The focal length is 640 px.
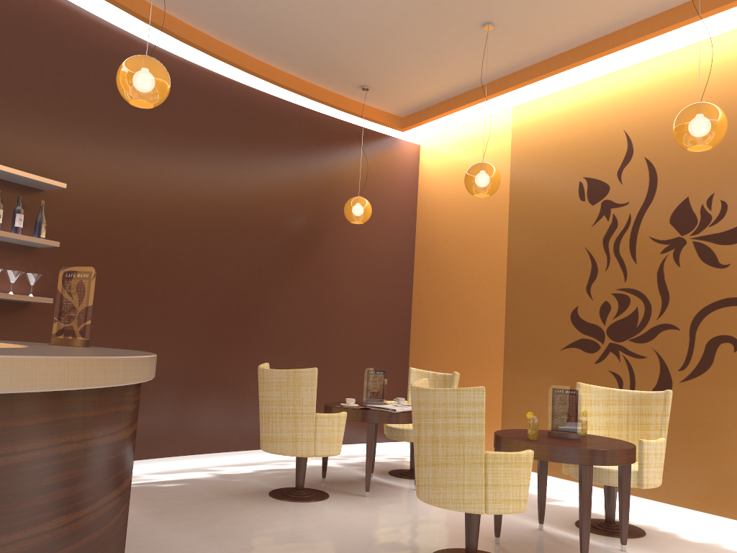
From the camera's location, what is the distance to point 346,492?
524cm

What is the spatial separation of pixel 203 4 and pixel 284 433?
363cm

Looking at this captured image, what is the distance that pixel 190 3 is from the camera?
543cm

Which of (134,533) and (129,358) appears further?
(134,533)

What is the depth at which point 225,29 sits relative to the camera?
19.2ft

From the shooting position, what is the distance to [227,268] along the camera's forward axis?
632cm

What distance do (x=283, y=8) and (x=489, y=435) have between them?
4572mm

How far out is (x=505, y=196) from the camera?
6853 mm

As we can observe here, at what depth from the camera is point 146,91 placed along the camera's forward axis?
3591 millimetres

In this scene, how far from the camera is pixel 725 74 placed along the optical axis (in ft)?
16.7

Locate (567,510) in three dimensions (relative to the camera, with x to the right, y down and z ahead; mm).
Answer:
(1580, 1860, 5068)

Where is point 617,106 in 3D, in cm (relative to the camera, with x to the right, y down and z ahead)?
(229, -156, 587)

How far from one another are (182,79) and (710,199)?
15.5 feet

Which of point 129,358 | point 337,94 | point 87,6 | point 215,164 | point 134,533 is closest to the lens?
point 129,358

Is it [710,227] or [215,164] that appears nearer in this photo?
[710,227]

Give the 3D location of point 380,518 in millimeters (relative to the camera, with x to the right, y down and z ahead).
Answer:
(84, 1704, 4492)

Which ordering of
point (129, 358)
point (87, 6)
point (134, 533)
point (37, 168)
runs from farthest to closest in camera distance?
point (87, 6), point (37, 168), point (134, 533), point (129, 358)

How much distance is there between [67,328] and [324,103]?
14.7 feet

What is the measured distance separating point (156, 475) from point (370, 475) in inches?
73.1

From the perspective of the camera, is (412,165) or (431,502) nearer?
(431,502)

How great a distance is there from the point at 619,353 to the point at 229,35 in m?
4.55

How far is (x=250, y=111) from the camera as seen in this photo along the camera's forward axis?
6587 millimetres

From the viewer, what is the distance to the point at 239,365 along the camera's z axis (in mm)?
6370
